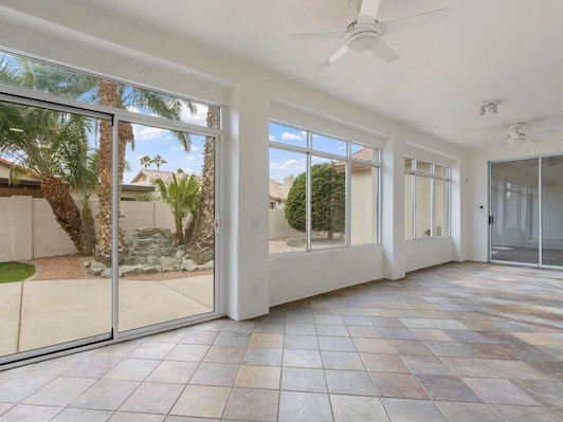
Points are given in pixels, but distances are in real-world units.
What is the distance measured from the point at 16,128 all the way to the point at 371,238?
5.13 meters

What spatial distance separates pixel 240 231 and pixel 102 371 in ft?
5.87

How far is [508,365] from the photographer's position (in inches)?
98.4

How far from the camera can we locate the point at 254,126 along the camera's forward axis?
3.44m

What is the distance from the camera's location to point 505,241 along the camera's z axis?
769 centimetres

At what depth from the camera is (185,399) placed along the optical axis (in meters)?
1.89

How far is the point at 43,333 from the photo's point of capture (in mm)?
2373

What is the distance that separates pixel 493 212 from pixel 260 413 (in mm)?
8182

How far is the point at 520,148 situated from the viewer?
24.0 ft

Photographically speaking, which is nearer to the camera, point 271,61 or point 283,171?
point 271,61

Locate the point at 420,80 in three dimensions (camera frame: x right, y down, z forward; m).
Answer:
(1.74, -1.64, 3.84)

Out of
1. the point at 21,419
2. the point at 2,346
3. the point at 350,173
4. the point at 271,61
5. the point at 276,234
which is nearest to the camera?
the point at 21,419

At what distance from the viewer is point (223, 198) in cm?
338

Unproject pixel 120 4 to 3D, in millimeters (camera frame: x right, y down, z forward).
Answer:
(-1329, -1691, 2343)

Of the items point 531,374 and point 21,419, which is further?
point 531,374

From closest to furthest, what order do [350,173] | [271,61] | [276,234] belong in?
[271,61], [276,234], [350,173]

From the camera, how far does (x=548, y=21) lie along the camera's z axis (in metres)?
2.70

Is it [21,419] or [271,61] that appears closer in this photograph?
[21,419]

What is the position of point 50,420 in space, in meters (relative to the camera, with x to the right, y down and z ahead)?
(-1.38, 1.25, 1.63)

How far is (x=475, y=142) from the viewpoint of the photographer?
7072 mm

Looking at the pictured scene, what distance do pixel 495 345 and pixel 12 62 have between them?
484 cm

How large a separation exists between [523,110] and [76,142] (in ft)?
20.5

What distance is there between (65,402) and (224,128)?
2.83 metres
